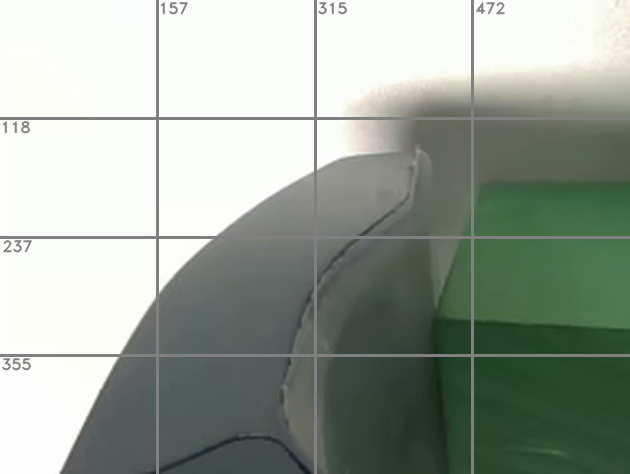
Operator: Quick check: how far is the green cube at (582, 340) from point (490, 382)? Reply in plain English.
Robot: In the real scene, the green cube at (582, 340) and point (490, 382) are separated by 1.4cm, point to point.
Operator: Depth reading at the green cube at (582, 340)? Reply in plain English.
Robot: The depth of the green cube at (582, 340) is 10.8cm.
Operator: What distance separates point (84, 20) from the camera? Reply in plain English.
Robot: Measured from the camera, point (84, 20) is 16.0cm away.
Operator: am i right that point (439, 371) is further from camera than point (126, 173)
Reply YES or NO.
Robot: NO
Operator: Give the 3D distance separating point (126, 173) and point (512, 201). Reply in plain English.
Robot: The vector from point (126, 173) to point (512, 201) has a length of 7.9cm.
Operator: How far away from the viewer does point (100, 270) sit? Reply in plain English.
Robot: The camera sees point (100, 270) at a depth of 19.4cm.
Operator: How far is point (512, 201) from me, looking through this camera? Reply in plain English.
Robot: By my estimate, point (512, 201) is 13.9cm from the camera.
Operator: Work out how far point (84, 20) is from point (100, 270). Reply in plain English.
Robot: A straight line from point (84, 20) to point (100, 270) would be 5.7cm long.
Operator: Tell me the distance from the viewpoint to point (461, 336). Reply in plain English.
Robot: Measured from the camera, point (461, 336) is 11.4cm away.
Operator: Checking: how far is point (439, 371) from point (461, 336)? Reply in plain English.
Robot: The distance of point (439, 371) from point (461, 336) is about 0.7cm.
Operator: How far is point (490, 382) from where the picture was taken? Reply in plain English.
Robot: The depth of point (490, 382) is 11.5cm.
